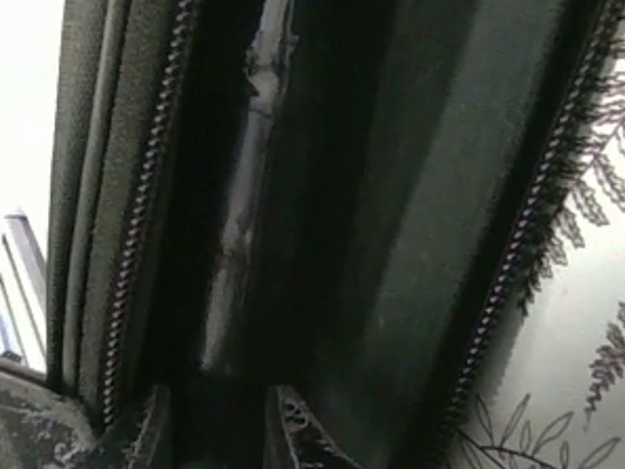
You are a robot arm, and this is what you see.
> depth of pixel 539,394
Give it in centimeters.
12 centimeters
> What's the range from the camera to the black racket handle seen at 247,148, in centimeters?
13 centimeters
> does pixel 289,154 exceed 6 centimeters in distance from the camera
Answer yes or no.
Yes
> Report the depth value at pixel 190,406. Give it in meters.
0.14 meters
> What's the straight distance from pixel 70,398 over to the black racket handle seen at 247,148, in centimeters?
5 centimeters
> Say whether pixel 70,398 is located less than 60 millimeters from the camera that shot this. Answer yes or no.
No
